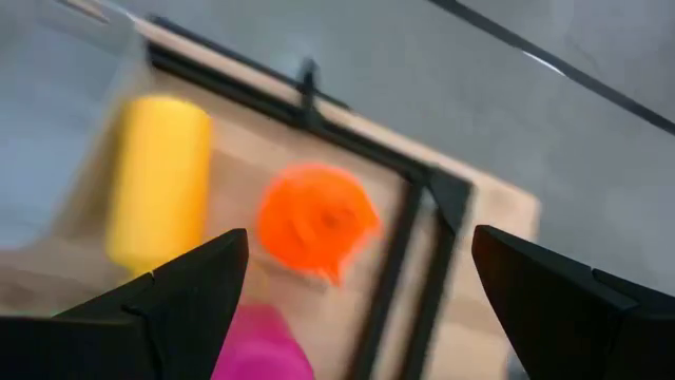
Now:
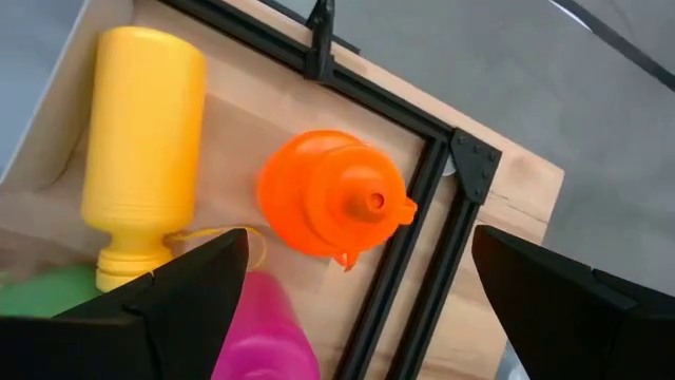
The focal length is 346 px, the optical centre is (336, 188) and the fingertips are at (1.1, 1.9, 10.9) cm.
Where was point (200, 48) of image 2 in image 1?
[206, 110]
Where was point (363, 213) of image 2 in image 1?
[339, 225]
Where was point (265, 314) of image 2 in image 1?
[267, 333]
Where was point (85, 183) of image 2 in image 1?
[110, 226]
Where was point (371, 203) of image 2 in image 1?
[345, 217]
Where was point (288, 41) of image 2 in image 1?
[279, 100]
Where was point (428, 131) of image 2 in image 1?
[407, 169]
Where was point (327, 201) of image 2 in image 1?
[311, 219]
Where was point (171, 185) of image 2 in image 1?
[183, 223]
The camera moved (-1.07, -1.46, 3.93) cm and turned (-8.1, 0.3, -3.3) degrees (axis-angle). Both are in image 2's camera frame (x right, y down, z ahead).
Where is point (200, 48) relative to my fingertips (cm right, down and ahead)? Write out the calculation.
Same point in image 1: (206, 110)
Lens distortion: small
With the camera's turn undone = (206, 110) rotated by (8.1, -0.3, 3.3) degrees = (204, 48)
Shift in x = 204 - 200 = 4 px, too small to triangulate
Depth ≈ 29.4 cm
Right of the camera ≈ -11.7 cm
Down from the camera ≈ -12.0 cm
Offset = (right, down, depth) - fingertips = (-11.7, -12.0, 29.4) - (1.1, 1.9, 10.9) = (-12.8, -13.9, 18.5) cm
If I closed now, would that point be between the fingertips? no
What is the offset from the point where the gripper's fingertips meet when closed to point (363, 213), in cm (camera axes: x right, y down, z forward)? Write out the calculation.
Same point in image 1: (339, 225)
Lens distortion: small
With the camera's turn undone = (339, 225) rotated by (8.1, -0.3, 3.3) degrees = (336, 176)
Shift in y = 176 - 213 = -37 px
Pixels from centre = 176 - 188 = -12 px
Depth = (focal length * move down - pixels from centre * move ahead) / shift = (346 * (-1.46) - (-12) * 3.93) / (-37) = (-505.16 - (-47.16)) / (-37) = -458 / (-37) = 12.4 cm
Right of the camera = (x - centre x) * depth / focal length = (363 - 336) * 12.4 / 346 = 1.0 cm
Down from the camera = (y - centre y) * depth / focal length = (213 - 188) * 12.4 / 346 = 0.9 cm
Offset = (right, down, depth) - fingertips = (1.0, 0.9, 12.4) - (1.1, 1.9, 10.9) = (-0.1, -1.0, 1.5) cm
If I closed now, would that point be between the fingertips? no
